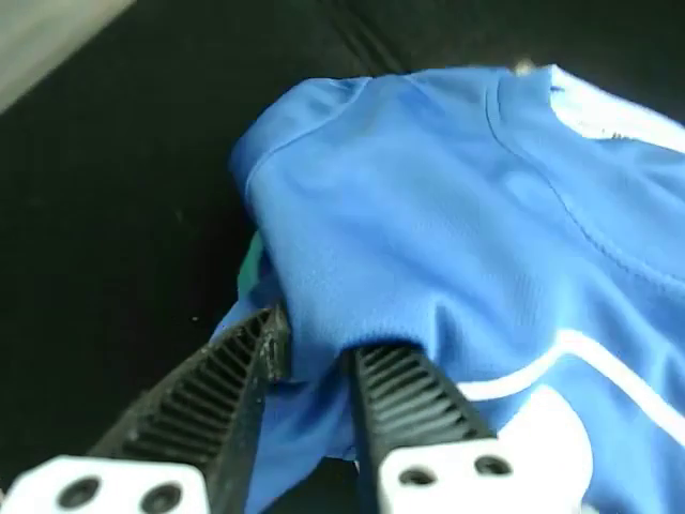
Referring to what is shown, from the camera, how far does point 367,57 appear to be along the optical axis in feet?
0.827

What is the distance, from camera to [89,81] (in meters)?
0.261

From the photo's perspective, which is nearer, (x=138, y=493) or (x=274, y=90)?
(x=138, y=493)

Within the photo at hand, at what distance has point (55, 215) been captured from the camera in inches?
10.00

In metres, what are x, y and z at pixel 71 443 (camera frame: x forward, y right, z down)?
(0.241, -0.128, 0.096)

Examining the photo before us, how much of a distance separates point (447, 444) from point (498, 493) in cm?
1.1

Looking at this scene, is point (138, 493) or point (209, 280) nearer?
point (138, 493)

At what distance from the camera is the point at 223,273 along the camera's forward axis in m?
0.244

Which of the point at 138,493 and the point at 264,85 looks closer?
the point at 138,493

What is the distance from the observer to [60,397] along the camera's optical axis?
24.4 cm

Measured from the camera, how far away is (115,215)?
0.251 meters

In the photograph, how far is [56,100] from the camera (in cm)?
26.1

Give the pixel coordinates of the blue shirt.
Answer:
(428, 214)

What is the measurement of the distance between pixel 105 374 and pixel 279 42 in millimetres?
191

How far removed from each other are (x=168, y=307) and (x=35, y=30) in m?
0.163

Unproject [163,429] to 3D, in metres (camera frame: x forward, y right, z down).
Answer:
(0.086, -0.030, 0.032)

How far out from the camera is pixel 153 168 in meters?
0.253

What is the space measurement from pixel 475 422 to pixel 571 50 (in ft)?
0.745
